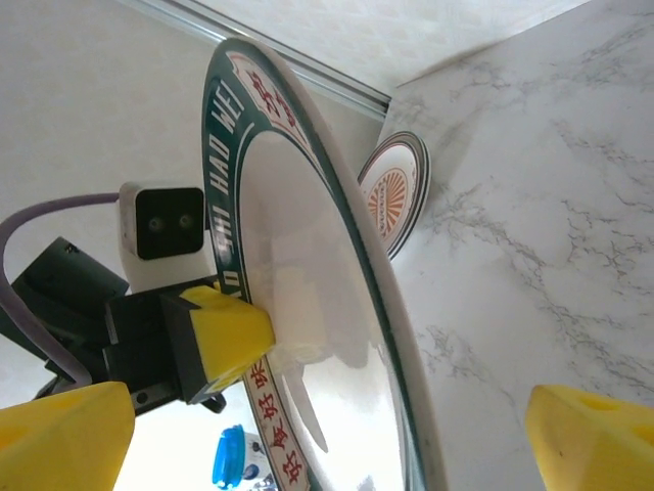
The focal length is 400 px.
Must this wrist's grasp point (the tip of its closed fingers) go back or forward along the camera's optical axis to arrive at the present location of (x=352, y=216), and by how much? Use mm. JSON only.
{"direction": "back", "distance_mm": 24}

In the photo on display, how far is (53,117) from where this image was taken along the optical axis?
579 mm

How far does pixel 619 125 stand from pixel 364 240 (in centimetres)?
32.3

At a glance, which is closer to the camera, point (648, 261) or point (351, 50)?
point (648, 261)

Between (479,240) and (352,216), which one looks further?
(479,240)

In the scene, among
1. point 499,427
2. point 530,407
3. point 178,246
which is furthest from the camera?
point 499,427

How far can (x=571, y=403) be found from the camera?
0.079 metres

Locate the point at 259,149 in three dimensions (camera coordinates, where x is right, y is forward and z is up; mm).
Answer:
(-23, 134, 33)

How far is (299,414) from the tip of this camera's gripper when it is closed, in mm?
86

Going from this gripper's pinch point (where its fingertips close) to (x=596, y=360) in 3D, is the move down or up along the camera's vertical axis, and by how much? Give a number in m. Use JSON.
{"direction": "down", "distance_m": 0.038}

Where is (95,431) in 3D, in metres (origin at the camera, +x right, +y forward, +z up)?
(-0.047, 0.081, -0.037)

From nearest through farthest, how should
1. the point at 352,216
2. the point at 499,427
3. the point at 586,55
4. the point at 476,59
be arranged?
the point at 352,216 → the point at 499,427 → the point at 586,55 → the point at 476,59

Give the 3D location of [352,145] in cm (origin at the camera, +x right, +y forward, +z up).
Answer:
(4.7, 74.3, 19.0)

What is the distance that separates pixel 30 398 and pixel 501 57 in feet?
2.524

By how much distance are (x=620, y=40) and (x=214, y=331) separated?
372mm

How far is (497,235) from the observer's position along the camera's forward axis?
1.234ft

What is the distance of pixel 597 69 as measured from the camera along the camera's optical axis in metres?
0.327

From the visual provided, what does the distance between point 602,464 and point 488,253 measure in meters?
0.329

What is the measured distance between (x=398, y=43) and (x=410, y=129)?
0.385ft

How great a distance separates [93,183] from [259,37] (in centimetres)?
34.5

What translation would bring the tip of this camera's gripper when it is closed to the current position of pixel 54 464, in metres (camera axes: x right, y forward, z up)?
(-0.048, -0.024, -0.002)

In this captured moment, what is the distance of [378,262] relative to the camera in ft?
0.220

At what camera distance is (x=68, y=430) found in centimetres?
7.3

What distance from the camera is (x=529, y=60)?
1.312ft

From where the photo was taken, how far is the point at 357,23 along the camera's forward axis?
51.2 cm

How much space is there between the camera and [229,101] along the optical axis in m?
0.132

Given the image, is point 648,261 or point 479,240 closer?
point 648,261
